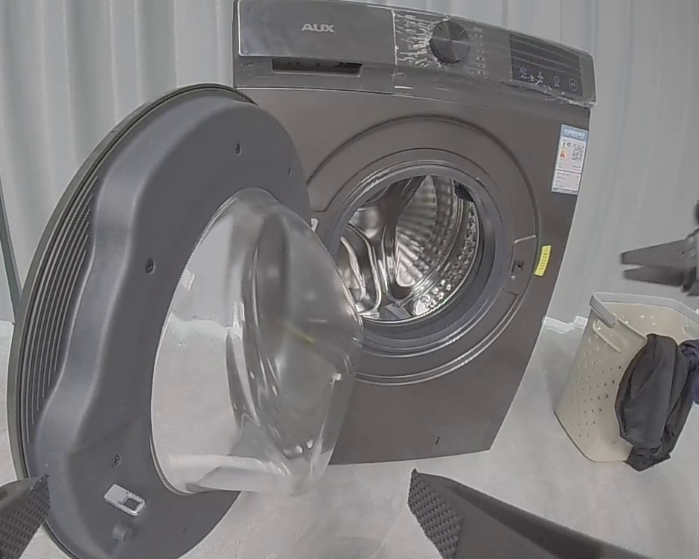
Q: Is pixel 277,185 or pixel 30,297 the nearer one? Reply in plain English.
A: Pixel 30,297, I think.
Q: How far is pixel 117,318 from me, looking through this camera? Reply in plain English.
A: Pixel 117,318 sits about 6.9 inches away.
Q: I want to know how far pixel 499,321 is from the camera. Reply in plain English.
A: About 29.1 inches from the camera.
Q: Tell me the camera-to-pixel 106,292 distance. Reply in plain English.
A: Estimated at 6.8 inches.
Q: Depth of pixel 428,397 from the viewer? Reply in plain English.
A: Looks like 30.1 inches.
